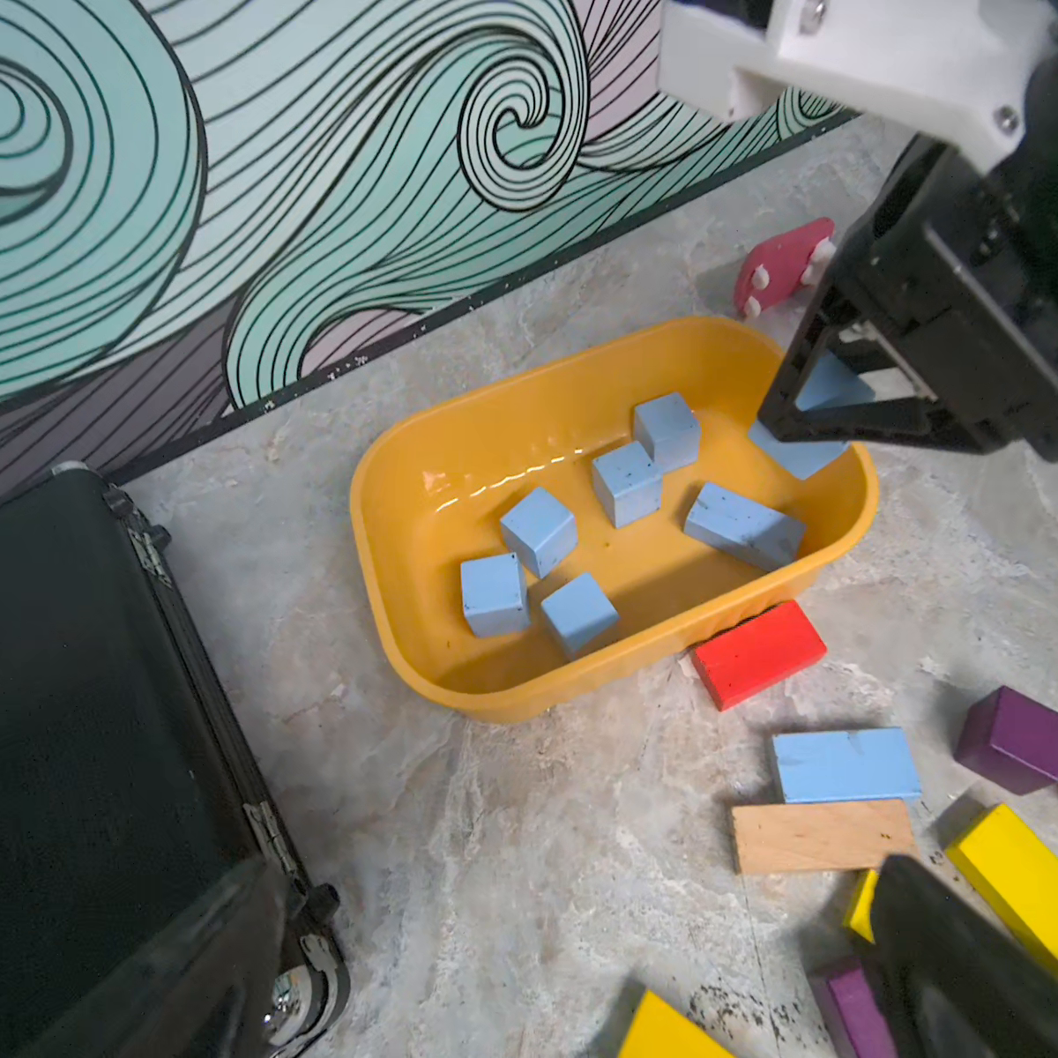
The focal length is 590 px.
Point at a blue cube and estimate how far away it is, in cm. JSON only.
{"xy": [541, 531], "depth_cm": 32.1}
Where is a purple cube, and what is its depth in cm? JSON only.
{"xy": [1017, 736], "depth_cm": 25.5}
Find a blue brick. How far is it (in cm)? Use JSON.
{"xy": [494, 582], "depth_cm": 30.7}
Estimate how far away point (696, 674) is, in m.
0.311
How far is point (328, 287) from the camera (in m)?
0.441
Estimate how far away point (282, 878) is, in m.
0.227
